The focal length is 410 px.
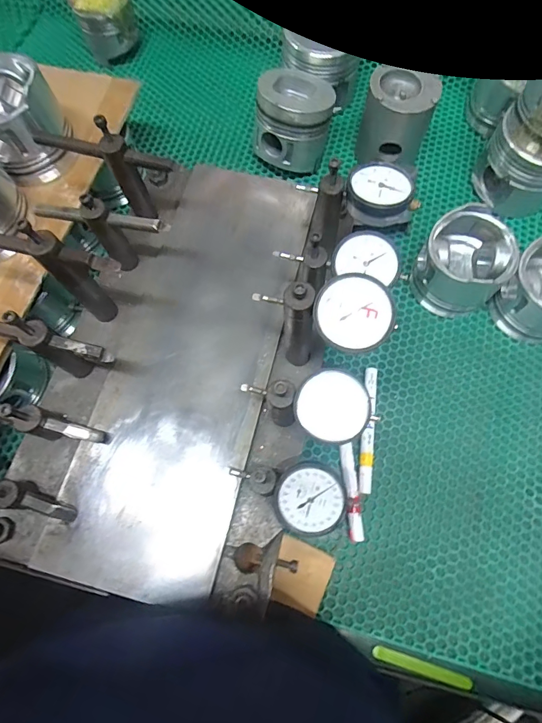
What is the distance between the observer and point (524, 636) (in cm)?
41.7

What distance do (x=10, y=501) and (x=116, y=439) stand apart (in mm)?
92

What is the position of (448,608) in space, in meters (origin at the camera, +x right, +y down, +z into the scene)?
(0.188, 0.261, 0.430)

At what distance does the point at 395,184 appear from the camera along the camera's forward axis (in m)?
0.337

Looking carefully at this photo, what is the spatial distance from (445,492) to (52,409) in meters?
0.429

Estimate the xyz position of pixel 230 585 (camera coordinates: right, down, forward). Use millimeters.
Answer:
(-32, 181, 335)

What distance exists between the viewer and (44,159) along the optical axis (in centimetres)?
49.3

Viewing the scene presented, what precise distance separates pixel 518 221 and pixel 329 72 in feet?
1.154

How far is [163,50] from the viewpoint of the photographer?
717 millimetres

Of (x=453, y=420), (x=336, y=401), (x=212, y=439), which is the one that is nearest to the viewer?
(x=336, y=401)

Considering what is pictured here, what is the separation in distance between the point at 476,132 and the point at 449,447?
507mm

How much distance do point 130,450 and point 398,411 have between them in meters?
0.309

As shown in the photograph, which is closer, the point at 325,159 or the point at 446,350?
the point at 446,350

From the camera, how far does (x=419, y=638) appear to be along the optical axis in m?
0.423

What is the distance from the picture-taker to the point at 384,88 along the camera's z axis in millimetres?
532

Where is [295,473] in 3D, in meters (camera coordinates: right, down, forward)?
(0.019, 0.087, 0.319)

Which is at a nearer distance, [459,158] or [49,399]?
[49,399]

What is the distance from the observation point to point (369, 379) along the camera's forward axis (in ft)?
1.632

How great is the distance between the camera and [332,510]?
0.315m

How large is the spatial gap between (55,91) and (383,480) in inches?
22.93

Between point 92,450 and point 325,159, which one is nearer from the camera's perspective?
point 92,450

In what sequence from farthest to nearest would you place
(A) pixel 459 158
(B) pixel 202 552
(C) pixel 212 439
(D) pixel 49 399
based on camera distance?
(A) pixel 459 158, (D) pixel 49 399, (C) pixel 212 439, (B) pixel 202 552

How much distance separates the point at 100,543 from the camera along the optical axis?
0.349 meters
